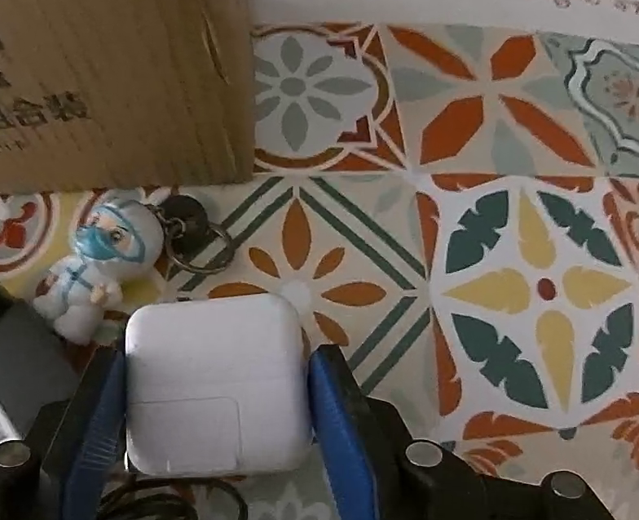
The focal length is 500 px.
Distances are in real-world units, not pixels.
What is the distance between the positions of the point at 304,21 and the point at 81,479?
0.761ft

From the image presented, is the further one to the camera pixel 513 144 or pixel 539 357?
pixel 513 144

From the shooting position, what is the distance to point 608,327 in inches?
6.39

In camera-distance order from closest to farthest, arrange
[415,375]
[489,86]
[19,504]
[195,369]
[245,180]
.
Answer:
[19,504]
[195,369]
[415,375]
[245,180]
[489,86]

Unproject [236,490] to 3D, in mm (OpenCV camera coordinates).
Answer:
(-22, 68, 137)

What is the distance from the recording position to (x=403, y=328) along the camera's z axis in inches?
6.38

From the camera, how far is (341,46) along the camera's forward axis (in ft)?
0.746

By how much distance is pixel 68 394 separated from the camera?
0.117m

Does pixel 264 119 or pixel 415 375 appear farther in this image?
pixel 264 119

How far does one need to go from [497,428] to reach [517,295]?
4.7cm

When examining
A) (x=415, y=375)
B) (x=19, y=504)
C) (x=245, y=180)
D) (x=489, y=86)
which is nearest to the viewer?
(x=19, y=504)

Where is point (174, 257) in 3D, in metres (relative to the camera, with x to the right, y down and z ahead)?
(-0.050, -0.001, 0.170)

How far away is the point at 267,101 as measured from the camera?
209 millimetres

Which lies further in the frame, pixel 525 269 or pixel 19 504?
pixel 525 269

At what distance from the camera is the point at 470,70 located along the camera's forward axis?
22.2 cm

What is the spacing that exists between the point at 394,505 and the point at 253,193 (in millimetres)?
136

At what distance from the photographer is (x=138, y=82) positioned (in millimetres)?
131

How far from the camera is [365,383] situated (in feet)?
0.504

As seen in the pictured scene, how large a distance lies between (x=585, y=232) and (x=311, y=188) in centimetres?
11.1

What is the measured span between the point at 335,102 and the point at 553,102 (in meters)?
0.107

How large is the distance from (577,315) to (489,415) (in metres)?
0.051

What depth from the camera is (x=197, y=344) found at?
0.383 feet

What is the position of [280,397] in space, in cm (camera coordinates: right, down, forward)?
(-0.8, 3.1, 11.2)
